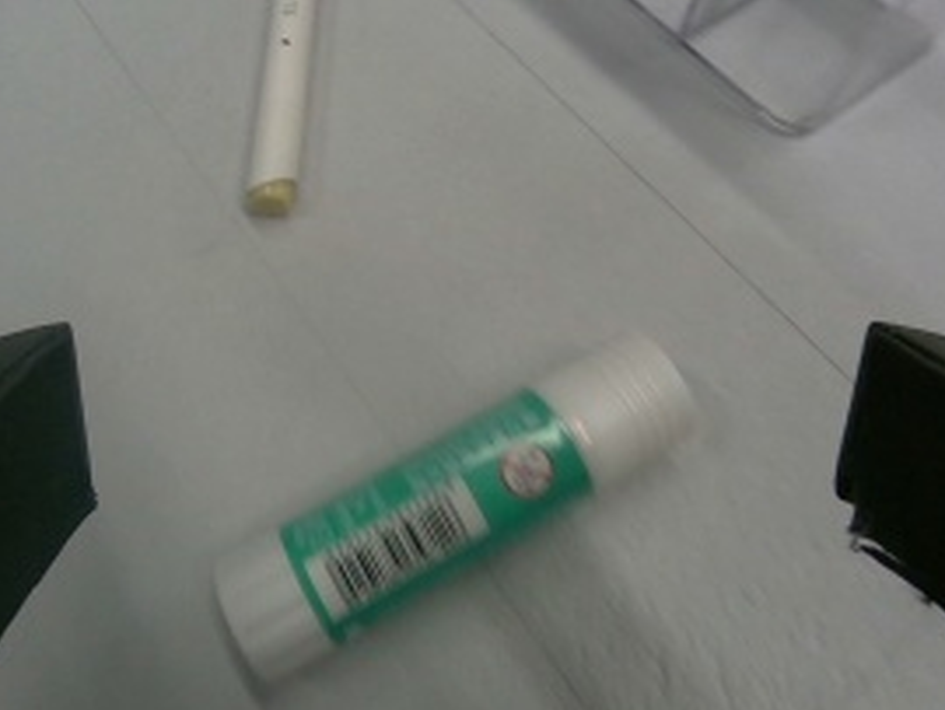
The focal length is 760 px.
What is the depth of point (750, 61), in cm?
21.2
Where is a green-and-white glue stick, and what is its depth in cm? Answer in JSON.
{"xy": [316, 578], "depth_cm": 13.7}
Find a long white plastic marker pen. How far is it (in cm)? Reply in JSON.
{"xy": [274, 145], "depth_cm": 19.5}
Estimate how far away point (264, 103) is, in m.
0.202
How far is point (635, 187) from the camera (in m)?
0.197
